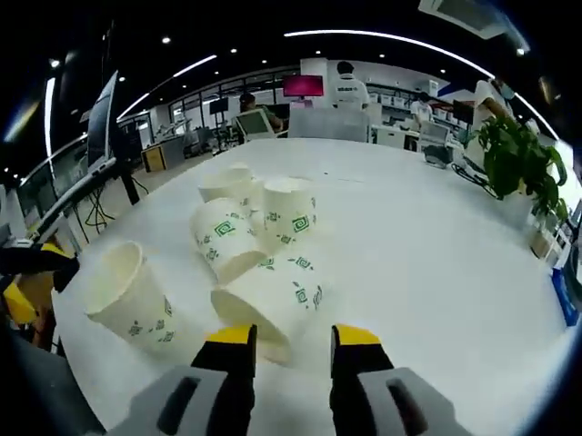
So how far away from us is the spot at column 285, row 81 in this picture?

Estimated at 206.8 centimetres.

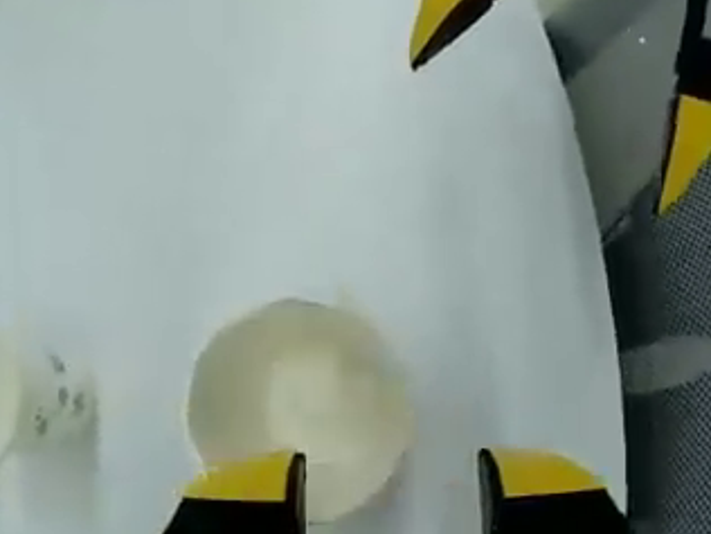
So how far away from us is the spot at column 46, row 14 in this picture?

Estimated at 35.5 centimetres.

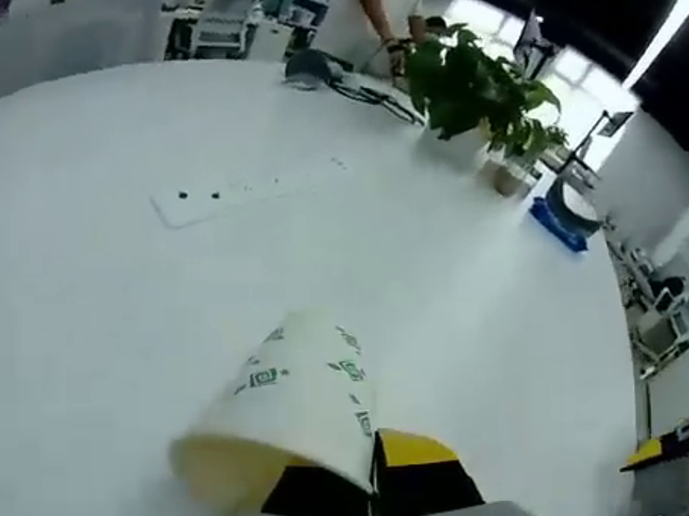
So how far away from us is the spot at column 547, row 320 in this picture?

Estimated at 38.3 centimetres.

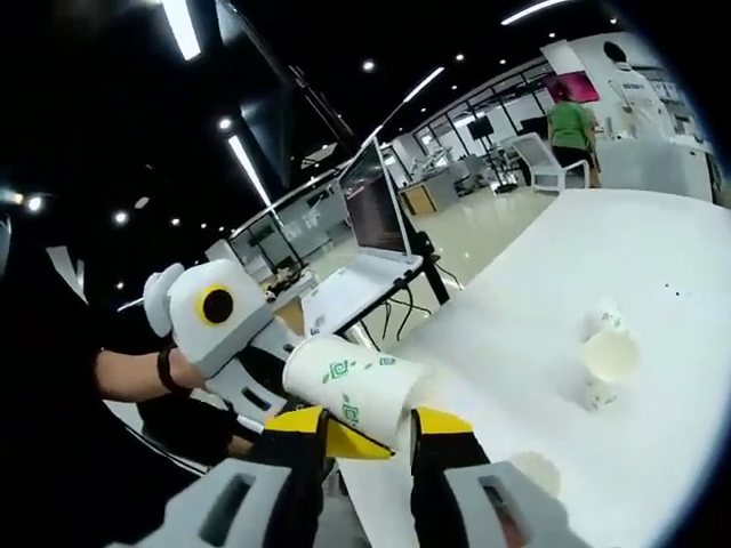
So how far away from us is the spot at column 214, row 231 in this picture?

Estimated at 445.4 centimetres.

